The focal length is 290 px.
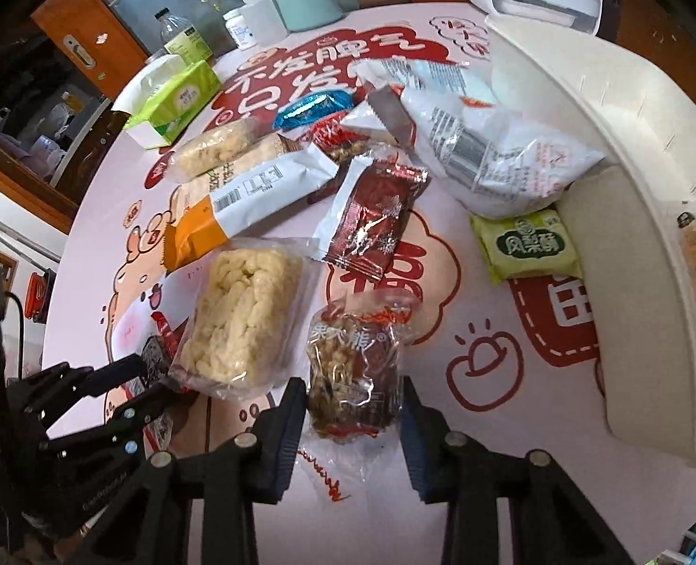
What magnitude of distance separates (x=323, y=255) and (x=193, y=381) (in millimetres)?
111

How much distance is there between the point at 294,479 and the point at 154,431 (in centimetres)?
11.1

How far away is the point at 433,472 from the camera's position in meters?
0.062

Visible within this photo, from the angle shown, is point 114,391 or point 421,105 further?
point 114,391

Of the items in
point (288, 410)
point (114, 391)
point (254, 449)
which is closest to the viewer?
point (254, 449)

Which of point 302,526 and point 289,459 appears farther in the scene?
point 302,526

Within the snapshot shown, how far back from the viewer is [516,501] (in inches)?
2.06

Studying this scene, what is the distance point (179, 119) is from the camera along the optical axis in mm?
305

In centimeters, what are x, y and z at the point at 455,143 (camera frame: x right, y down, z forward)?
(4.6, -6.1, 10.9)

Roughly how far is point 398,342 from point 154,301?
215mm

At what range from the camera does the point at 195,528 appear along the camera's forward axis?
12.9 cm

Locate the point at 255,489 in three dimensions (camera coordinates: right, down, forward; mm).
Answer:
(-24, 52, 58)

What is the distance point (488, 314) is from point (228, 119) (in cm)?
34.6

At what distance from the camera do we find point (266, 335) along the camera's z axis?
0.140 metres

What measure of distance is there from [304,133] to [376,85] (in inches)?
3.17

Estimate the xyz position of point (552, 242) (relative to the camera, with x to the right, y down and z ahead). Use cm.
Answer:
(11.5, -2.6, 13.3)

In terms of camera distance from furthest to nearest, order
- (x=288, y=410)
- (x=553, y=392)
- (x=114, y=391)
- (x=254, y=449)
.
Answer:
(x=114, y=391)
(x=553, y=392)
(x=288, y=410)
(x=254, y=449)

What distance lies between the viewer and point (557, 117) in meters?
0.113

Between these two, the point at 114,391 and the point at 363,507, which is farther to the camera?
the point at 114,391

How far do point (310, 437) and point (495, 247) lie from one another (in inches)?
5.75

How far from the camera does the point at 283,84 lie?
11.72 inches

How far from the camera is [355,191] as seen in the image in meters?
0.173

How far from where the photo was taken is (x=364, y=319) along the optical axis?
112 mm
